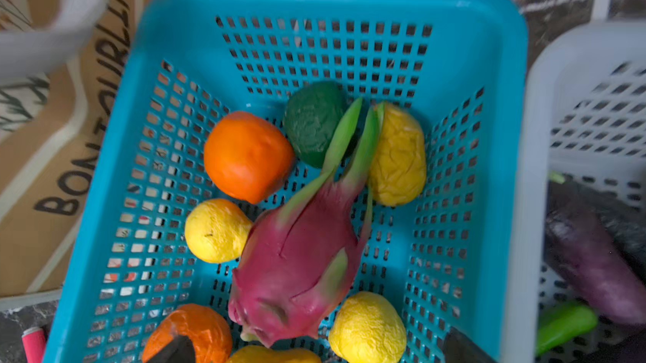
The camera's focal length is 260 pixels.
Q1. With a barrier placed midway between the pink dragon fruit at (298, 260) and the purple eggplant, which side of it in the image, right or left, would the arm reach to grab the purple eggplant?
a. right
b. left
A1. a

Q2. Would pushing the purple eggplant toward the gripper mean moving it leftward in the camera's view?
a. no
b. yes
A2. b

